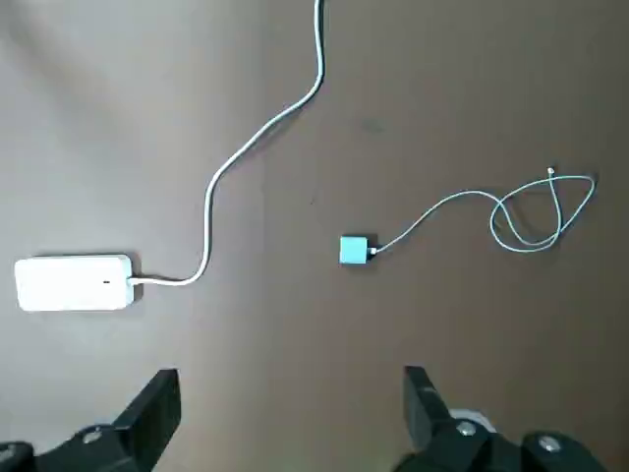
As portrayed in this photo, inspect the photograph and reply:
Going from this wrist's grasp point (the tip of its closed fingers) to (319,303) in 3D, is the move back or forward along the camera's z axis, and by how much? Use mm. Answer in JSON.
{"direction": "forward", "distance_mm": 494}

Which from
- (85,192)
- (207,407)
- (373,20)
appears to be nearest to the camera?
(373,20)

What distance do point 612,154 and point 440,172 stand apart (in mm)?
278

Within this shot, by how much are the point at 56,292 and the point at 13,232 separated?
0.434 ft

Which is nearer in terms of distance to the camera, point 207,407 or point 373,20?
point 373,20

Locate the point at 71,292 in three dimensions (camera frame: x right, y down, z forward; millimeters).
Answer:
(-404, 91, 624)

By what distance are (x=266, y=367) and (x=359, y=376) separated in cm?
16.2

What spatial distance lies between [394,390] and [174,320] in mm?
403

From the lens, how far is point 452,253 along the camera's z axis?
0.634m

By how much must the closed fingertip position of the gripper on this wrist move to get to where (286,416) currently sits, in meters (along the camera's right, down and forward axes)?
(-0.044, 0.264, 0.520)

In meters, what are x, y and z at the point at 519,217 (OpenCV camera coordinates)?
(0.336, -0.033, 0.624)

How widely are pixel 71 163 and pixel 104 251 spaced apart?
0.154 meters

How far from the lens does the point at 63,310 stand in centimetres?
65.9

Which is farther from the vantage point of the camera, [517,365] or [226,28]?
[517,365]

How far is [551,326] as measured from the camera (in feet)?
2.120

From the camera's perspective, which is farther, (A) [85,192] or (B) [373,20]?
(A) [85,192]

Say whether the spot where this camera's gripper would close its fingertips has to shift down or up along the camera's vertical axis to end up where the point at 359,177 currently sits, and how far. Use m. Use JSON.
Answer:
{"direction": "up", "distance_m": 0.153}

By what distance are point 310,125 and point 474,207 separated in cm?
30.1

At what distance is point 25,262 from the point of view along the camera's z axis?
62.2 cm

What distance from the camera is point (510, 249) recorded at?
0.631 m

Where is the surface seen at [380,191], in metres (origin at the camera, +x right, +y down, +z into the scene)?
(0.107, -0.076, 0.624)

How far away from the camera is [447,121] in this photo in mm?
608

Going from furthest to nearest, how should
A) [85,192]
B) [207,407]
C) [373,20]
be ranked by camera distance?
[207,407] → [85,192] → [373,20]

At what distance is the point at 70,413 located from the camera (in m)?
0.681

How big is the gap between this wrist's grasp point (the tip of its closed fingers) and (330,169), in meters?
0.496

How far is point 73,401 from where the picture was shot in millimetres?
678

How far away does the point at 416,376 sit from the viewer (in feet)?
0.416
